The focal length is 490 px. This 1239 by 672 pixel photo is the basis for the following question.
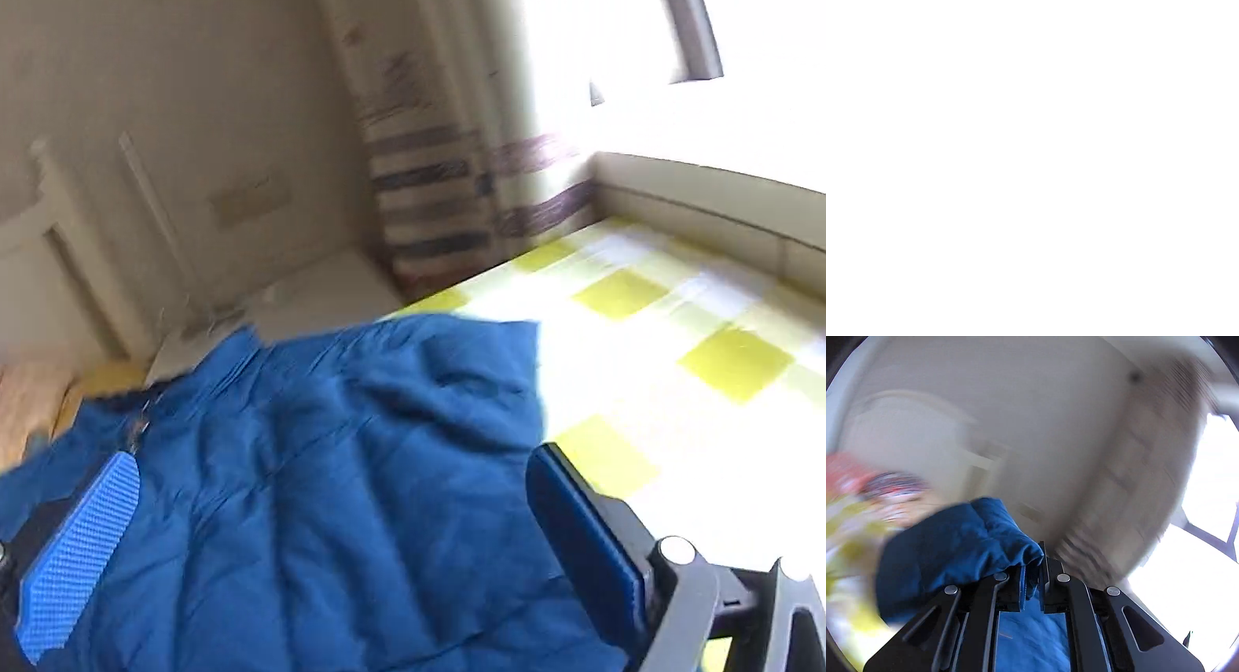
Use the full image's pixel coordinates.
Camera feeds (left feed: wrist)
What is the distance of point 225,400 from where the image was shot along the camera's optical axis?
12.71 inches

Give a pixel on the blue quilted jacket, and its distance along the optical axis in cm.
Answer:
[335,506], 20.9 cm

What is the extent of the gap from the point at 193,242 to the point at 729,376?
3.317 ft

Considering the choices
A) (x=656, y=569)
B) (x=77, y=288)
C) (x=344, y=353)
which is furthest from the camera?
(x=77, y=288)

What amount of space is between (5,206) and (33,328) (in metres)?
0.31

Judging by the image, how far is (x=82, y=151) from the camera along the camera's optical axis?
2.655 ft

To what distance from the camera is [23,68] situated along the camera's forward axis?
26.86 inches

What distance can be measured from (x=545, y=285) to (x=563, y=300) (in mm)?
29

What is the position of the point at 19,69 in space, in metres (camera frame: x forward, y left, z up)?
(0.681, 0.839, 0.595)

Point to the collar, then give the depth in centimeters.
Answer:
(147,404), 35.7 centimeters

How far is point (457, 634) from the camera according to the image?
14.3 centimetres

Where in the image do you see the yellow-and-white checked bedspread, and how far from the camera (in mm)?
(728, 366), 228 mm

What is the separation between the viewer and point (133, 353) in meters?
0.98

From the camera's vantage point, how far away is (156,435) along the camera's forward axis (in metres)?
0.31

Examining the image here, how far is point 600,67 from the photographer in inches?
21.32

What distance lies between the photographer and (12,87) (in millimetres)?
689

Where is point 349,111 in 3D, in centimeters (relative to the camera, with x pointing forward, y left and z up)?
(95.7, 12.5, 47.9)

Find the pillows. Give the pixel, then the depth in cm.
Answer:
[19,404], 77.0 cm

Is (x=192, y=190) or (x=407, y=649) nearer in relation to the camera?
(x=407, y=649)

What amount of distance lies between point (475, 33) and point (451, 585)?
0.39m

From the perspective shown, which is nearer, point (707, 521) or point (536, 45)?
point (707, 521)
